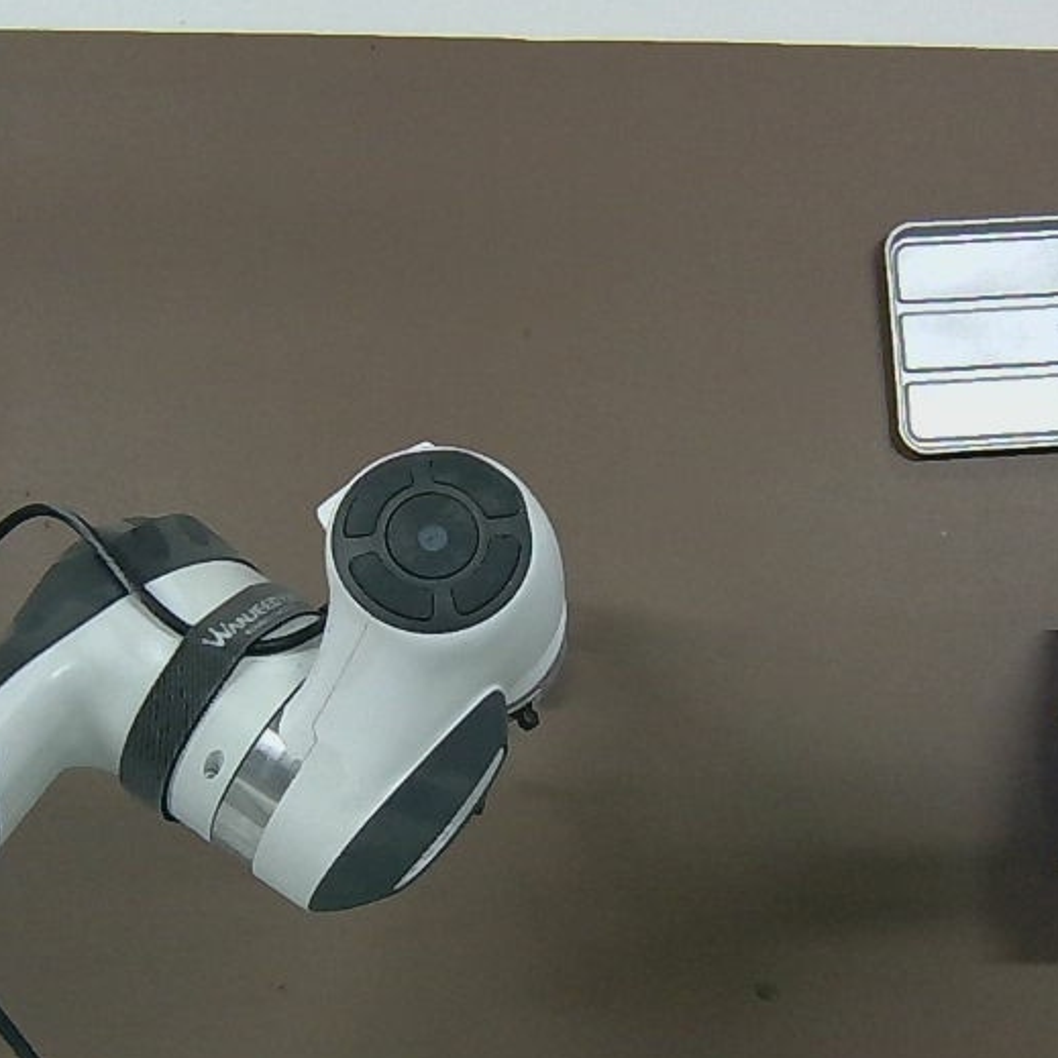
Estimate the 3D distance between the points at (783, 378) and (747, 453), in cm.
5.5
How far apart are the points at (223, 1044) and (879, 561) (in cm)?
49.5
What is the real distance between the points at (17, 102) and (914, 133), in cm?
56.7
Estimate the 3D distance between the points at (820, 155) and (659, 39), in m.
0.13
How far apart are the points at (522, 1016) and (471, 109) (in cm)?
56.6
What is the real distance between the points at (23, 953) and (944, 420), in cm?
65.2
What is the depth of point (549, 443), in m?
0.87
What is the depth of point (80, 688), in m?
0.50
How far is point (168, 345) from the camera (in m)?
0.88
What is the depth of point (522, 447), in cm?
86.9
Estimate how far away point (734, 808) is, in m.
0.85
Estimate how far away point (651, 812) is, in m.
0.85
